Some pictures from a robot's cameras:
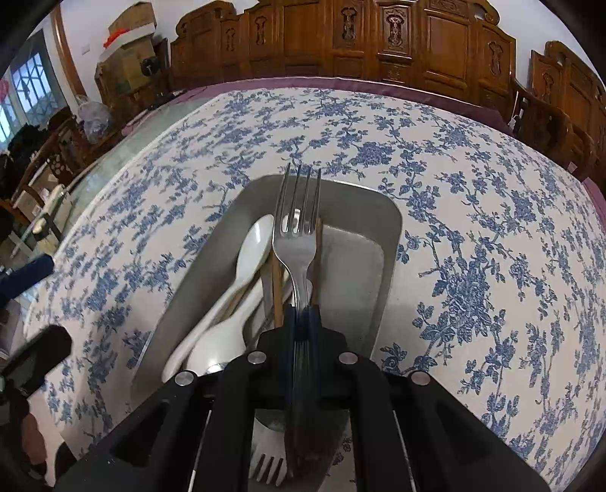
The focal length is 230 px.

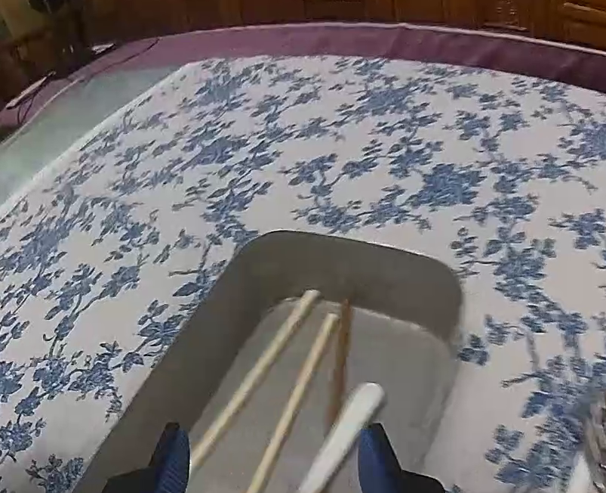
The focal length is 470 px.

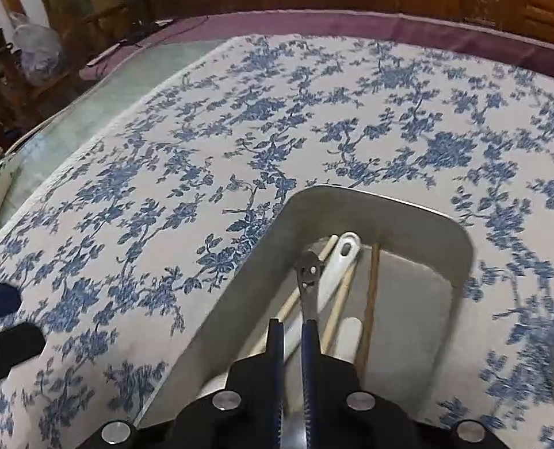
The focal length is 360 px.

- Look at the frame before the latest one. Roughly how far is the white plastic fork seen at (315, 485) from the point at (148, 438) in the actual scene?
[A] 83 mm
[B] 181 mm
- A
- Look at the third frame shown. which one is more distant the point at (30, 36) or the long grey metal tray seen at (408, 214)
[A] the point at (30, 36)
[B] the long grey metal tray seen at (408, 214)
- A
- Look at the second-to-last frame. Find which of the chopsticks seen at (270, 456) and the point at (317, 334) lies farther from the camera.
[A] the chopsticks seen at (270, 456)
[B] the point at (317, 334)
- B
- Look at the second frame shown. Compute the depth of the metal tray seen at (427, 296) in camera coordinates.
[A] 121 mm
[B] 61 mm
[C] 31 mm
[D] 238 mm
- D
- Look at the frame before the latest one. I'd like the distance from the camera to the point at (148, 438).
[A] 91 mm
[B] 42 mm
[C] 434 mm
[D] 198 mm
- D
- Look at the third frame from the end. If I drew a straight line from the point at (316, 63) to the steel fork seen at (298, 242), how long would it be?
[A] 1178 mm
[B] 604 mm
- A
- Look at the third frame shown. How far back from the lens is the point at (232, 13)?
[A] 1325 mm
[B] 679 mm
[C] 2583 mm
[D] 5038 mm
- A
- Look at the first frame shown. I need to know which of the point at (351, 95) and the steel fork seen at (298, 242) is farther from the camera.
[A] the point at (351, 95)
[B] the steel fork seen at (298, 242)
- A
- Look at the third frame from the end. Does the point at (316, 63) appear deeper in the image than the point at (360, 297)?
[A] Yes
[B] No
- A
